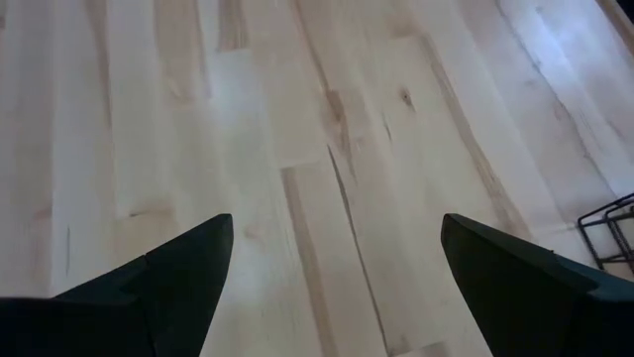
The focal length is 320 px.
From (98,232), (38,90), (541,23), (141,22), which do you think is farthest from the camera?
(541,23)

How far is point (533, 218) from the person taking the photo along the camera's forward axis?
0.869 feet

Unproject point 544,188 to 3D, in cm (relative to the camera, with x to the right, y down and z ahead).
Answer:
(19.6, 1.1, 27.5)

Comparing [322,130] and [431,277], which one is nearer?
[431,277]

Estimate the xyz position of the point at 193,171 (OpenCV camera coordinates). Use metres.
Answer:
(-0.100, -0.005, 0.263)

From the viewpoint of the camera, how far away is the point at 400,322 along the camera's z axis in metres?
0.233

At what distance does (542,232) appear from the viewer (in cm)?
26.1

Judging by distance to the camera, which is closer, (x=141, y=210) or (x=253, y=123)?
(x=141, y=210)

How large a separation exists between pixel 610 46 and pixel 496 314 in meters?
0.400

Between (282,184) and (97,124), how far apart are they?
16.7 cm

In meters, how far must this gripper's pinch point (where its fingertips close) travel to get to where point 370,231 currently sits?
0.151

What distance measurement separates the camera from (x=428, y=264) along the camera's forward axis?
248 millimetres

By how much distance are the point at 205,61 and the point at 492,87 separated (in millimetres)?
273

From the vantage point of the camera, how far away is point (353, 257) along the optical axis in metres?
0.247

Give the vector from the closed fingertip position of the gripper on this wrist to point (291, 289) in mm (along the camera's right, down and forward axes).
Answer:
(-28, 64, 127)

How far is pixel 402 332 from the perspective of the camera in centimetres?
23.0

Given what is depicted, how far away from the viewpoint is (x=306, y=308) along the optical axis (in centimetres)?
23.2

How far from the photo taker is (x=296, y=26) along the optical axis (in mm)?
319

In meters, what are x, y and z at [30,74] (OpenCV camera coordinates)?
(-0.254, -0.090, 0.284)

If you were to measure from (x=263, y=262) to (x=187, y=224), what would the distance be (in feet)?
0.214

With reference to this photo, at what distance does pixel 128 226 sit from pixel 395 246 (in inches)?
8.10

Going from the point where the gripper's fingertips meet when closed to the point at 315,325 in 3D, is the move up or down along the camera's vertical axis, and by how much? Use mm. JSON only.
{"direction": "down", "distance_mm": 87}

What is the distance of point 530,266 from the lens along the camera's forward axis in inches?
2.74

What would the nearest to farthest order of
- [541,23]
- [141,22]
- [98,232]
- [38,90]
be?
[98,232]
[38,90]
[141,22]
[541,23]

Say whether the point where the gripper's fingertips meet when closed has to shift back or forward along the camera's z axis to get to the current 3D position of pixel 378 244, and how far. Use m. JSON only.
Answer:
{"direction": "forward", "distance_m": 0.142}

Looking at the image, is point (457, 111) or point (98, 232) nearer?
point (98, 232)

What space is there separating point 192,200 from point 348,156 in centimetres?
13.1
